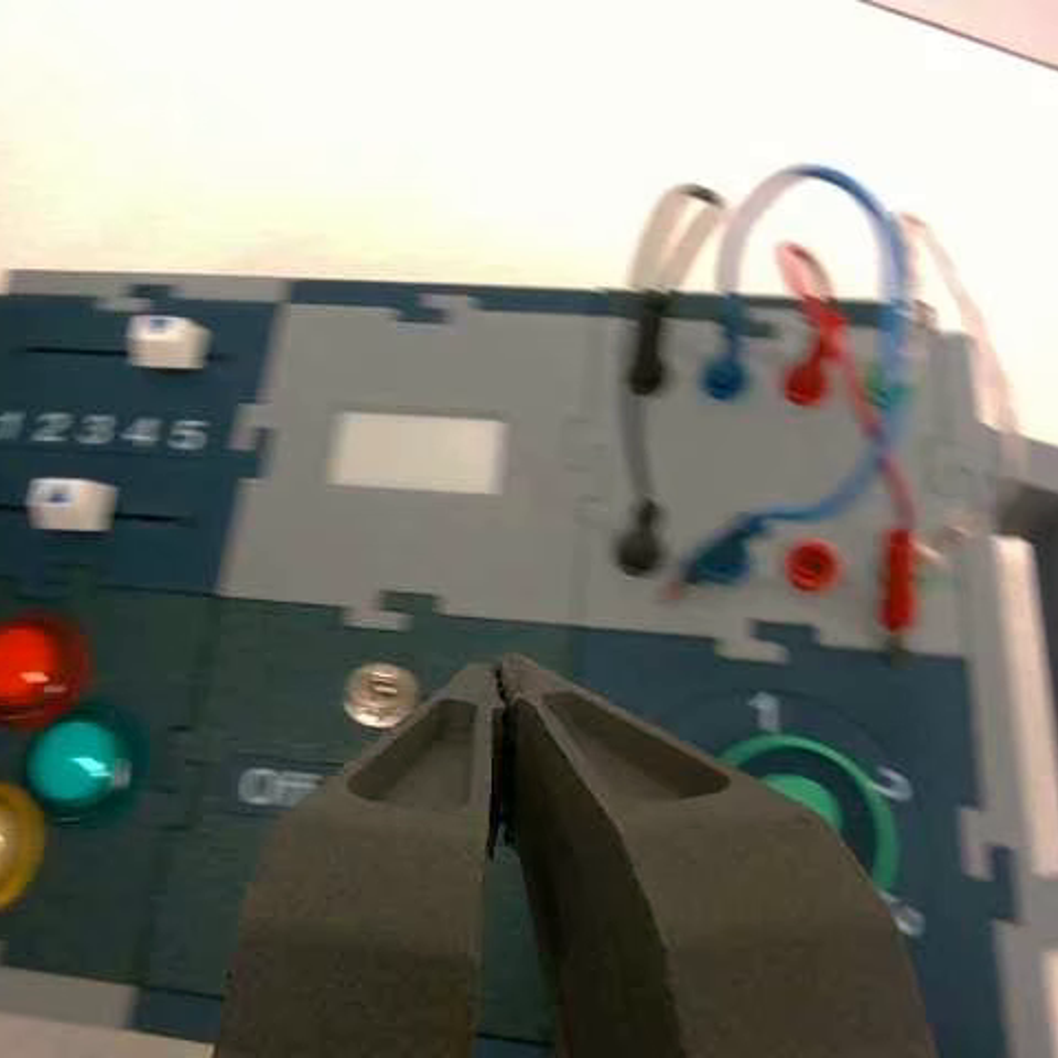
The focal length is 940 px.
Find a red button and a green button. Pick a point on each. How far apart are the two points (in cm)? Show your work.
Red button: at (31, 651), depth ≈ 25.4 cm
Green button: at (76, 759), depth ≈ 24.0 cm
Gap across the image ≈ 3.1 cm
Depth gap = 25.4 - 24.0 = 1.4 cm
Distance = sqrt(gap across the image^2 + depth gap^2) = sqrt(3.1^2 + 1.4^2) = 3.4 cm
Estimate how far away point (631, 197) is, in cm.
40.2
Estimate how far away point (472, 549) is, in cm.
26.2
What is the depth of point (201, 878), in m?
0.23
